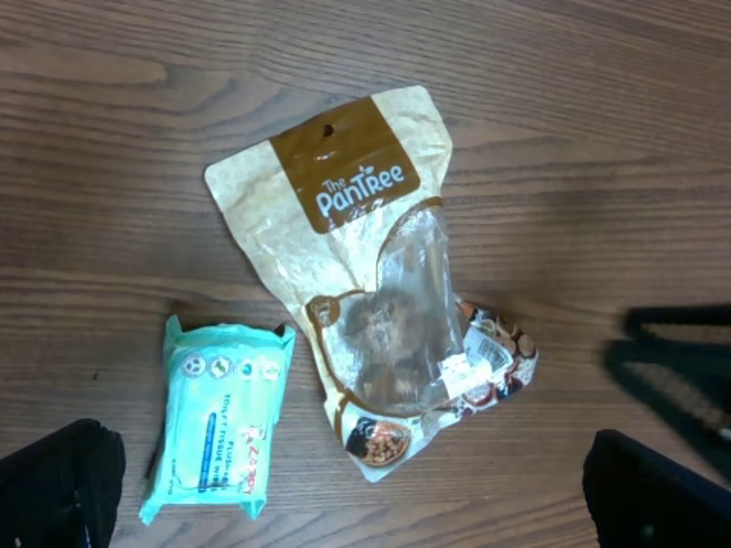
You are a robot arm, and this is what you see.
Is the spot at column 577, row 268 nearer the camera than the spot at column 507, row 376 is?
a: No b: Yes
a
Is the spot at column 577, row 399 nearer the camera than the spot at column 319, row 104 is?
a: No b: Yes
a
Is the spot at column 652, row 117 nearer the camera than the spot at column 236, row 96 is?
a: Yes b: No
b
